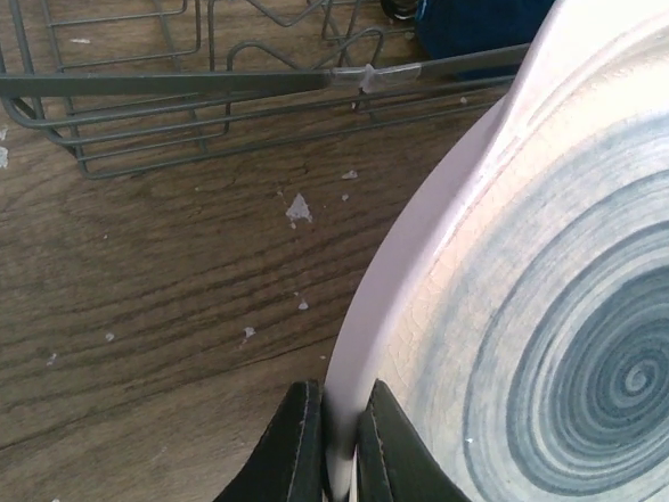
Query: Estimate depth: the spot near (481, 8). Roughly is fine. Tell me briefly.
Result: Depth: 271 millimetres.
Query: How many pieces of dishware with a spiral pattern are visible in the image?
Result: One piece
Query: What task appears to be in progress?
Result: The gripper appears to be handling a dish near a wire rack.
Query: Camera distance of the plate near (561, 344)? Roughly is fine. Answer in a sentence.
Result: The plate near (561, 344) sits about 119 millimetres away.
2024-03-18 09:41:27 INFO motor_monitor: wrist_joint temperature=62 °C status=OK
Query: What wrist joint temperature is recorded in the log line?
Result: 62 °C
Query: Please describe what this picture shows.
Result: A dark gripper holds the pale rim of a round dish with a blue-grey spiral pattern above a dark wood-grain surface marked with light specks, near a wire rack.
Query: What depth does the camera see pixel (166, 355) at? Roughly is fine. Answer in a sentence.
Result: I'd estimate 226 millimetres.
